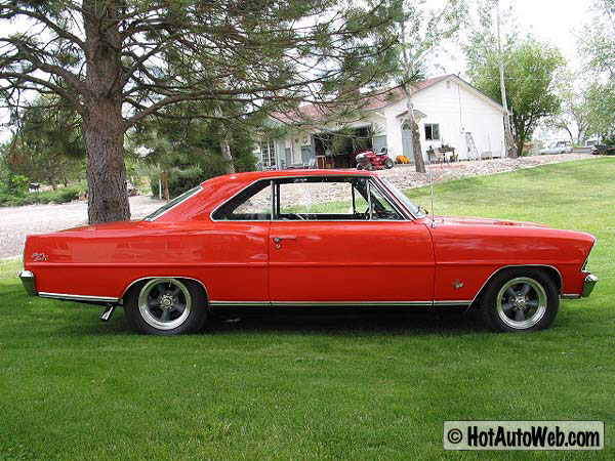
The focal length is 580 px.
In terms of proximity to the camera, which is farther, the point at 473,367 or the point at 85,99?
the point at 85,99

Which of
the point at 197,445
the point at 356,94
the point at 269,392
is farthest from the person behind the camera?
the point at 356,94

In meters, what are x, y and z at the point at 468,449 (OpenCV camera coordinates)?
(0.82, 1.11, 2.95)

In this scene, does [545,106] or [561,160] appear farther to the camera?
[545,106]

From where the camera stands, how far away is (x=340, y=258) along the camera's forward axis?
507 cm

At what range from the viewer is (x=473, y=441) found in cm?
303

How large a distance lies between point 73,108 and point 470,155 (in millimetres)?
31742

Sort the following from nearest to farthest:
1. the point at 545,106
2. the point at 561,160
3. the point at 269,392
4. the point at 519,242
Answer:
the point at 269,392
the point at 519,242
the point at 561,160
the point at 545,106

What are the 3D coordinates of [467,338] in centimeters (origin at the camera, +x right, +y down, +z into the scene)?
(139, 94, 504)

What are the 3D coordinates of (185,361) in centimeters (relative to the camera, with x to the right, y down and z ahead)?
(-93, 100, 444)

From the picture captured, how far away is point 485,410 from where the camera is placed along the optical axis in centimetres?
340

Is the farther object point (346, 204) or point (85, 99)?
point (85, 99)

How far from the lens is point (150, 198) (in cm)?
3469

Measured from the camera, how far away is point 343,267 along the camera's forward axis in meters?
5.07

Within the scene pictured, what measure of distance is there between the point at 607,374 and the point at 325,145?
5.20 m

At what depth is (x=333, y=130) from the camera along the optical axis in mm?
8008

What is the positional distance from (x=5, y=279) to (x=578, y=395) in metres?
9.18

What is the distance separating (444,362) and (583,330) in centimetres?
168

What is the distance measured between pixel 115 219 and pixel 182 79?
2.44 m

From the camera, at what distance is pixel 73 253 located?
5188mm

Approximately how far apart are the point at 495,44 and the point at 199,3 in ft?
103

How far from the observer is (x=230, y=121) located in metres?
8.47

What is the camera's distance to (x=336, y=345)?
4.89m
